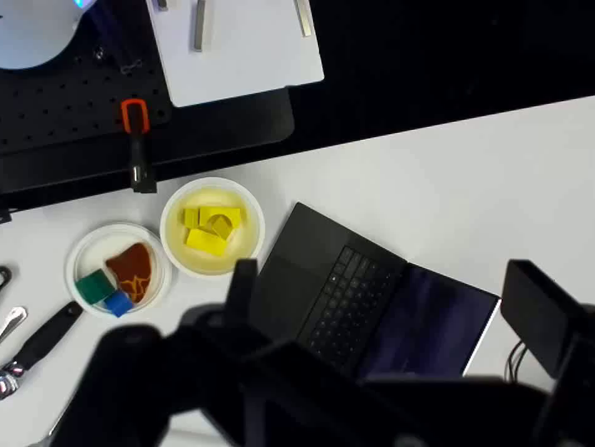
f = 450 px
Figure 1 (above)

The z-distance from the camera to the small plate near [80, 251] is 69 cm.
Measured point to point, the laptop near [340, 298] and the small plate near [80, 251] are 43 cm apart.
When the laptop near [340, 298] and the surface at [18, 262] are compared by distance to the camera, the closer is the surface at [18, 262].
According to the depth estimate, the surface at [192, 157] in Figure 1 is 72 cm from the camera.
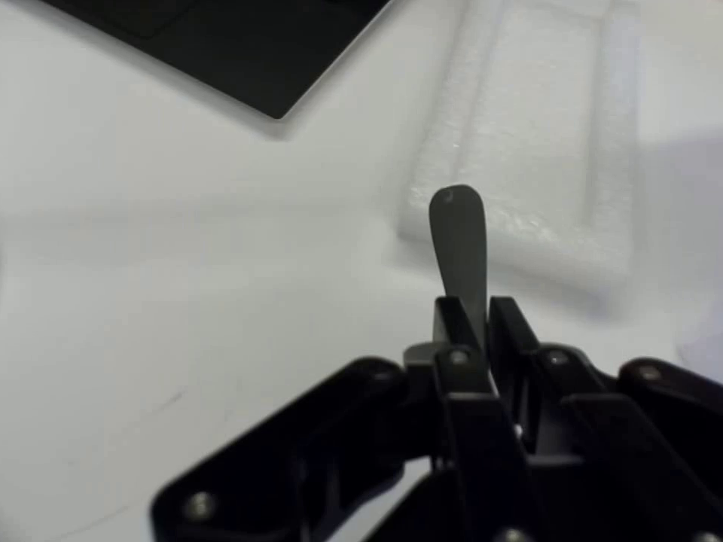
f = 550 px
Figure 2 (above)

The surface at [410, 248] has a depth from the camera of 29 cm.
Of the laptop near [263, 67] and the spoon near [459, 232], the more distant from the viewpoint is the laptop.
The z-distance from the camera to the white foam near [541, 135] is 32 cm.
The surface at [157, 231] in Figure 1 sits 72 cm from the camera.
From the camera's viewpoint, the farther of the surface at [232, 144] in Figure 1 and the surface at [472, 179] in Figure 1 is the surface at [472, 179] in Figure 1.
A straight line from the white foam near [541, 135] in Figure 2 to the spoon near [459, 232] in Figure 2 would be 17 cm long.
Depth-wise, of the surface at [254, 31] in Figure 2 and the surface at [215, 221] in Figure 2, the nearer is the surface at [215, 221] in Figure 2.
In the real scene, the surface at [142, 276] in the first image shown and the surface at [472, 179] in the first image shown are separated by 60 cm, point to point.
